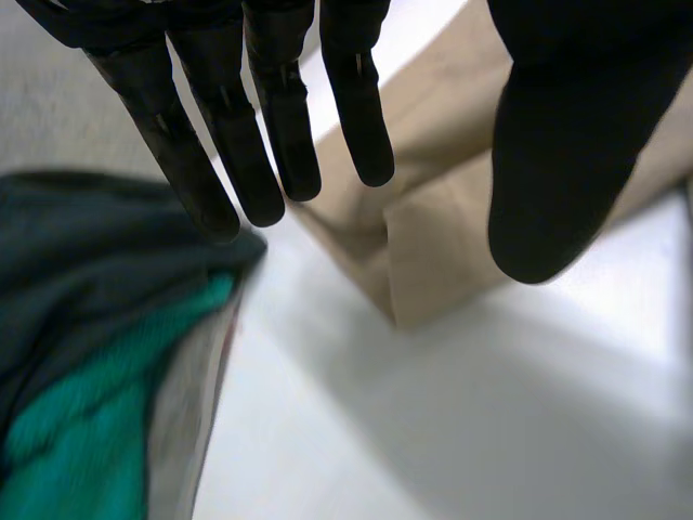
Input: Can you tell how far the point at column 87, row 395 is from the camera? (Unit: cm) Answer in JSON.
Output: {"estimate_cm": 21.2}
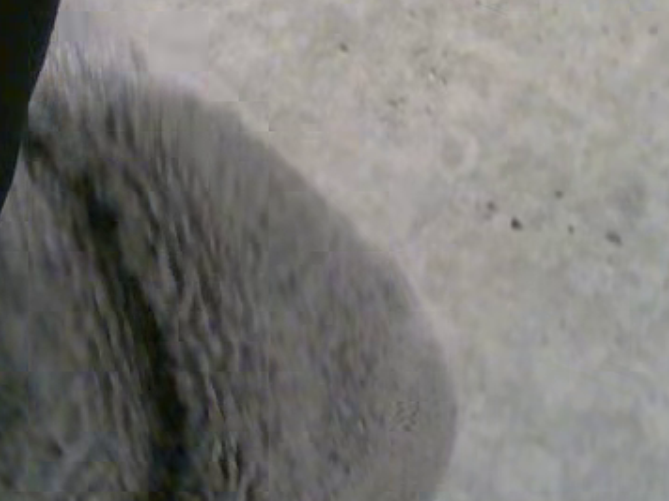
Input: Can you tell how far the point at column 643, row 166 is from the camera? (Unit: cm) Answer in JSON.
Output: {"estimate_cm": 54.5}
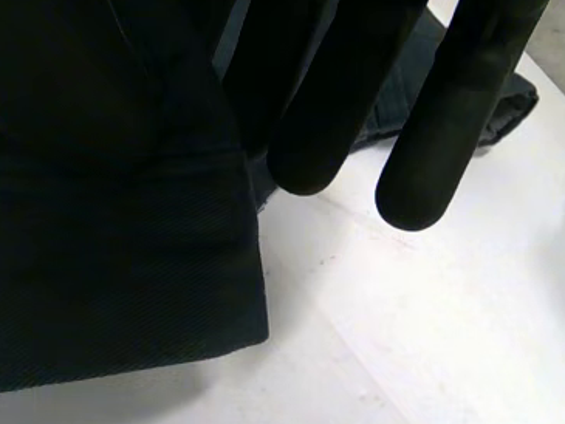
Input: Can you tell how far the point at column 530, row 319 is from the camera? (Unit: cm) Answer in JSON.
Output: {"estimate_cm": 28.6}
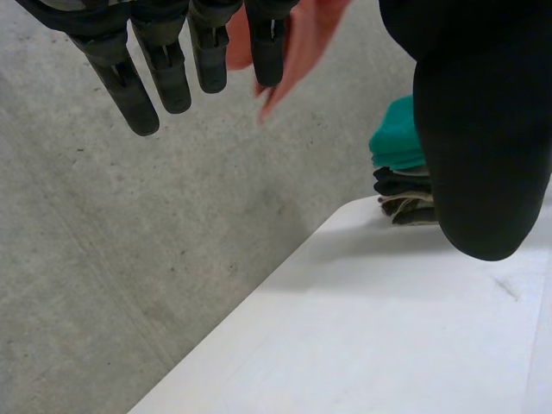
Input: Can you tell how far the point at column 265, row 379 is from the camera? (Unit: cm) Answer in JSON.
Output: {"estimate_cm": 46.2}
